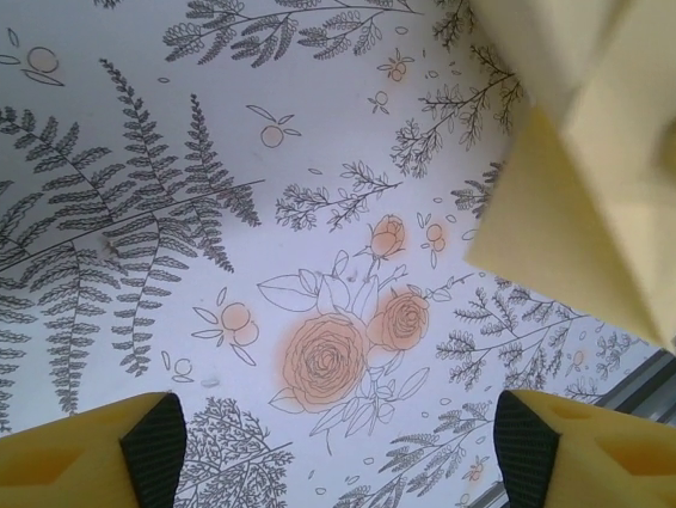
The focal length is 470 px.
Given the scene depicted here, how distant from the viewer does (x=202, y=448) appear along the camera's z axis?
168 millimetres

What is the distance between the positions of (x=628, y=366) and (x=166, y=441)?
0.323 m

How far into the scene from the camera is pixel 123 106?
0.143 m

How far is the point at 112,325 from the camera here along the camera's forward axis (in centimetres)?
14.8

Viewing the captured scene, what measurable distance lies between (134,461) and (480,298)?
0.190 meters

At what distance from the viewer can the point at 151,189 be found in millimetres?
150

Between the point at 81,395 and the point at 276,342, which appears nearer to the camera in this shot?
the point at 81,395

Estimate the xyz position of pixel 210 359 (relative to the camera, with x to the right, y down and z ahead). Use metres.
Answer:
(-0.045, 0.037, 0.166)

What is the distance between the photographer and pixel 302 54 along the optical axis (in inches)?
6.75

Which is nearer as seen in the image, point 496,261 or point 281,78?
point 281,78

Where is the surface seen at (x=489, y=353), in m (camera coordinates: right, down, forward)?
(0.077, 0.051, 0.241)

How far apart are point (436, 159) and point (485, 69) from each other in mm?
53

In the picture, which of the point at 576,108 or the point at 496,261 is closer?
the point at 576,108

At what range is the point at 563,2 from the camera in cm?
12.0

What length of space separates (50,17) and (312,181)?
0.318 feet

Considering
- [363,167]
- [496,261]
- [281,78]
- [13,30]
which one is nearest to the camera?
[13,30]

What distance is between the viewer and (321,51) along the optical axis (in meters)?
0.176

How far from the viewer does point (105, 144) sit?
0.464 feet

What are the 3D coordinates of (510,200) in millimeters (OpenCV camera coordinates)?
(82, -26, 222)

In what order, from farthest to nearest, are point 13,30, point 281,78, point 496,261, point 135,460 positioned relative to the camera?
point 496,261, point 281,78, point 13,30, point 135,460

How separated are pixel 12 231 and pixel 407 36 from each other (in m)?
0.163

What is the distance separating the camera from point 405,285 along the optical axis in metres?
0.208

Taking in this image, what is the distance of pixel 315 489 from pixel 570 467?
14.9 cm
